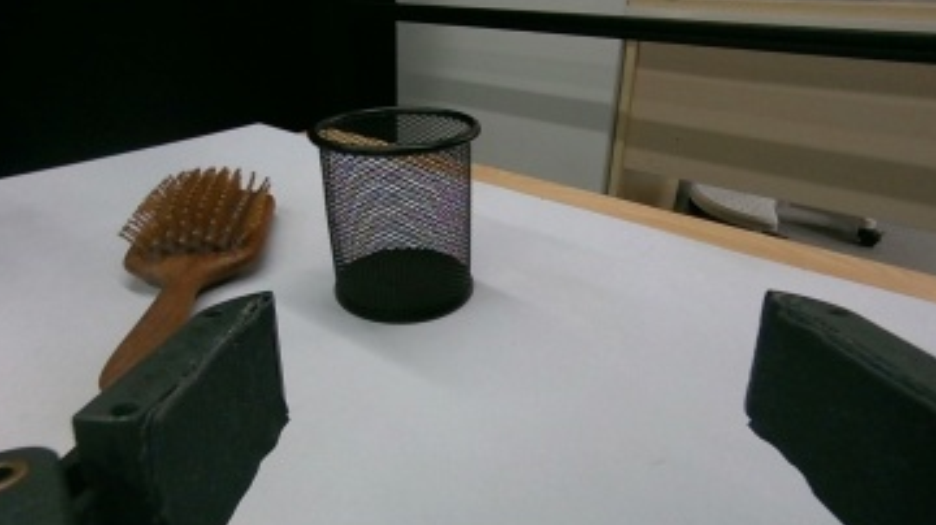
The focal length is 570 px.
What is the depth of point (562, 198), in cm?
52.6
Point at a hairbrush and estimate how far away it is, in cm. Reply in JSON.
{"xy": [183, 250], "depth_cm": 34.6}
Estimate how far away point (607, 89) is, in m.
1.45
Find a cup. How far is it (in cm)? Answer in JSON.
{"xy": [399, 211], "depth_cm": 28.5}
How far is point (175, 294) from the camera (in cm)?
30.6
